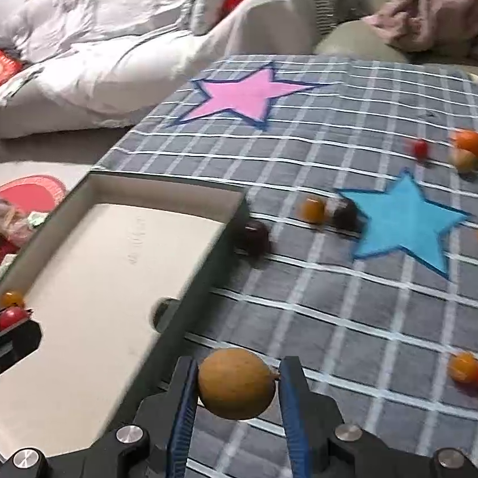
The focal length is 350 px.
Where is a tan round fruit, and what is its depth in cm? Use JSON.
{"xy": [237, 385], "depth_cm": 10.4}
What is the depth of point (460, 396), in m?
0.187
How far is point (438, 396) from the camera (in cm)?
19.2
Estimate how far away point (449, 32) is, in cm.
58.1
